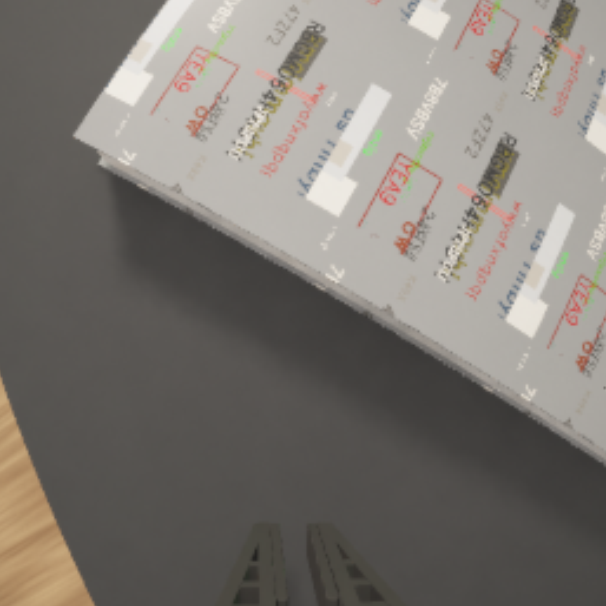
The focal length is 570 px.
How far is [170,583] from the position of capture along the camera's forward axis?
0.145 meters

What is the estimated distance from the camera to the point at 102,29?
0.499 ft

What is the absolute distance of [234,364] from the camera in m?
0.150

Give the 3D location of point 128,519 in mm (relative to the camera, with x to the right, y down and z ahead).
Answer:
(-48, 60, 145)

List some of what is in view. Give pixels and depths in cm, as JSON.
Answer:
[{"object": "book", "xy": [456, 147], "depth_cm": 13.3}]

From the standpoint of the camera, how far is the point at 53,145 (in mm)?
149

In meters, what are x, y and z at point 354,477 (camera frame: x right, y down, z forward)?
(0.015, 0.048, 0.151)

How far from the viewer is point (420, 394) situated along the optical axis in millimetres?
154

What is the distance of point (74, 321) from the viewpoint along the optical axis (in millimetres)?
147

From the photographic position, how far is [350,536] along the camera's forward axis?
15.0 centimetres

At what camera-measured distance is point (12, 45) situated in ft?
0.491
